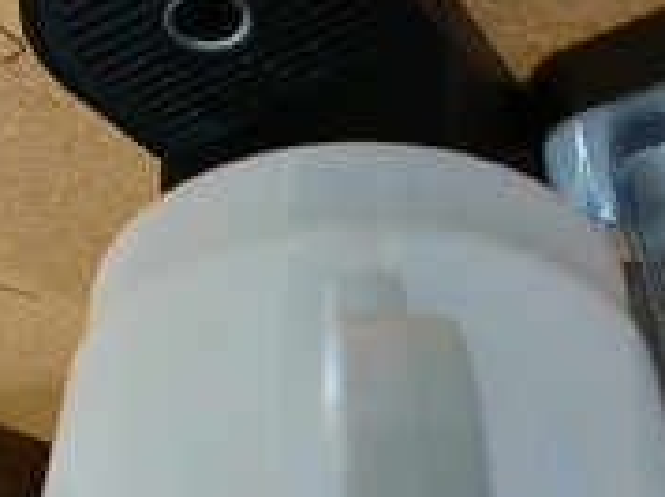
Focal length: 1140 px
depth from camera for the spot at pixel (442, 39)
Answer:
38.1 centimetres
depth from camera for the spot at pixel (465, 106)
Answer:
38.2 centimetres
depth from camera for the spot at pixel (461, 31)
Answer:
40.0 centimetres
